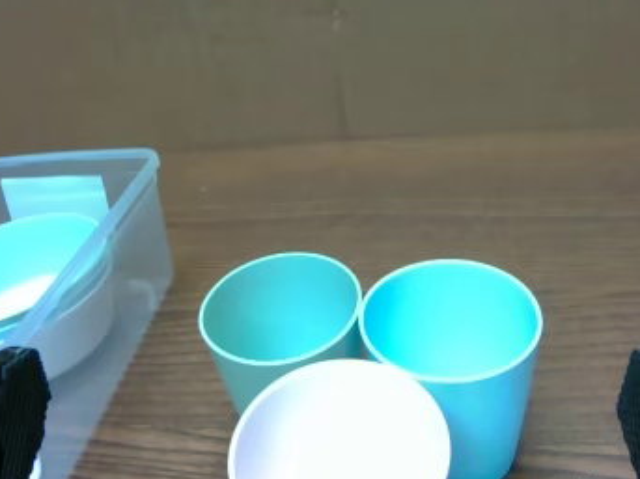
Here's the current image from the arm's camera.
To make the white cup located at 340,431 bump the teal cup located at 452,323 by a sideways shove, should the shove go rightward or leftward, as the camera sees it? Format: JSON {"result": "rightward"}
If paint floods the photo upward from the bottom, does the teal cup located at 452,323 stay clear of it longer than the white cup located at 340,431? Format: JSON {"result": "yes"}
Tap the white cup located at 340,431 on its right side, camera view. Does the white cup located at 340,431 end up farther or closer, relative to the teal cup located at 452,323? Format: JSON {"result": "farther"}
